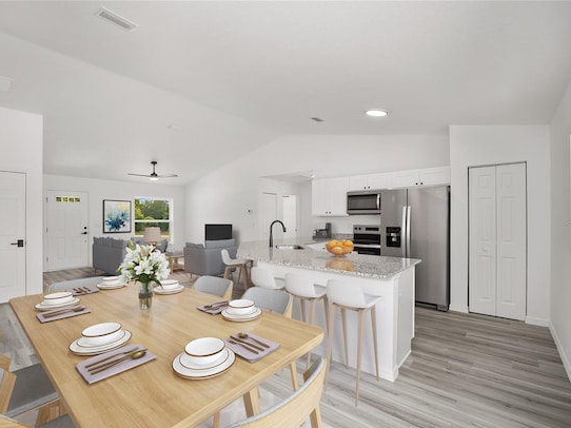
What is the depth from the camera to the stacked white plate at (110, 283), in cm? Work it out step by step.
Opposite edges: (96, 285), (126, 283)
Actual span across the line of sight ≈ 23.5 cm
Span in pixels = √((126 - 96)² + (285 - 283)²) = 30 px
Focal length ≈ 310 px
Depth = focal length · actual span / span in pixels = 310 · 23.5 / 30 = 242.8 cm
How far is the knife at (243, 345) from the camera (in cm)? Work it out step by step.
Opposite edges: (229, 337), (259, 351)
Actual span across the line of sight ≈ 14.6 cm
Span in pixels = √((259 - 229)² + (351 - 337)²) = 33 px
Depth = focal length · actual span / span in pixels = 310 · 14.6 / 33 = 137.2 cm
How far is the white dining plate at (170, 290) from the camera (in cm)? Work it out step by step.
Opposite edges: (153, 291), (184, 289)
Actual span across the line of sight ≈ 22.9 cm
Span in pixels = √((184 - 153)² + (291 - 289)²) = 31 px
Depth = focal length · actual span / span in pixels = 310 · 22.9 / 31 = 229.0 cm
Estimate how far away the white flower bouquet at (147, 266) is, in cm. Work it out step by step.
Opposite edges: (117, 269), (170, 269)
Actual span across the line of sight ≈ 31.1 cm
Span in pixels = 170 - 117 = 53 px
Depth = focal length · actual span / span in pixels = 310 · 31.1 / 53 = 181.9 cm
